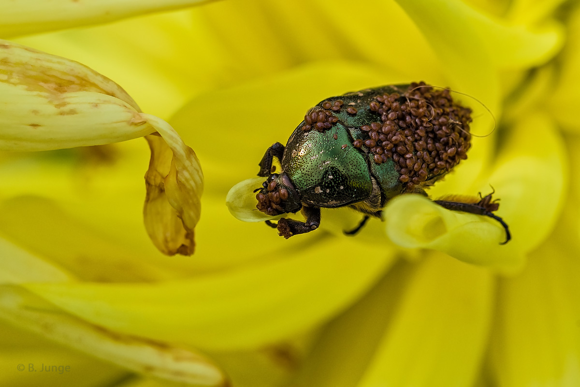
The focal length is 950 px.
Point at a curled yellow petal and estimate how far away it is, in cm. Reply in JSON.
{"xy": [518, 204], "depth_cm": 7.3}
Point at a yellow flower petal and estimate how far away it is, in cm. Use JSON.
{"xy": [229, 299], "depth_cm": 7.8}
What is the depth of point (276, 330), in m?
0.080
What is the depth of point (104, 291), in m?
0.072
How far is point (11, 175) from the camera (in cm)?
8.7
